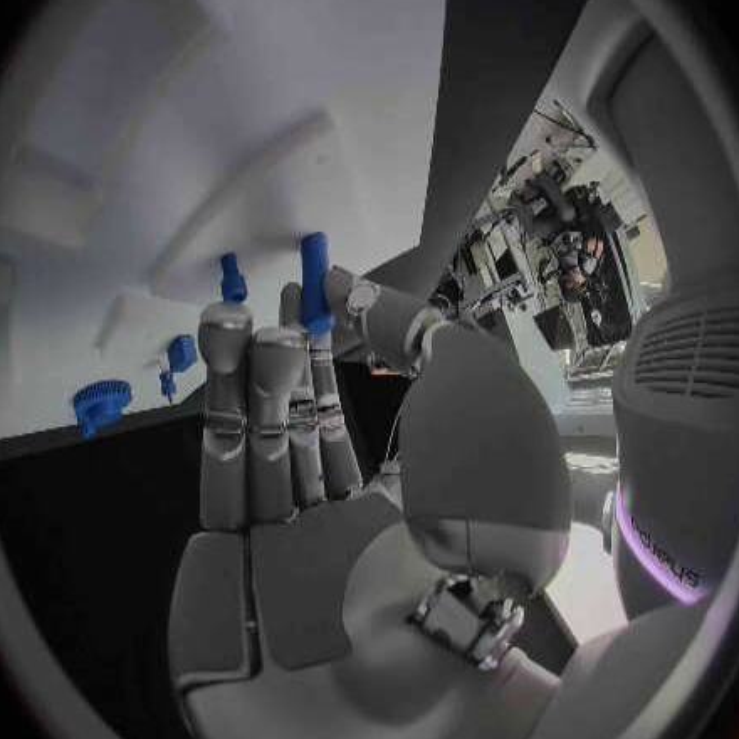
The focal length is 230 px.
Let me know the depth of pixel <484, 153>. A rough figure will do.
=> 5 inches
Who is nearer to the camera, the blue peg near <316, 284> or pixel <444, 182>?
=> the blue peg near <316, 284>
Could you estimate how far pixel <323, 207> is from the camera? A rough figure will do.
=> 4 inches
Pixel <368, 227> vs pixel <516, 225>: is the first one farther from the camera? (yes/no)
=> no
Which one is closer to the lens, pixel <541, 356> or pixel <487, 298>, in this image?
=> pixel <487, 298>
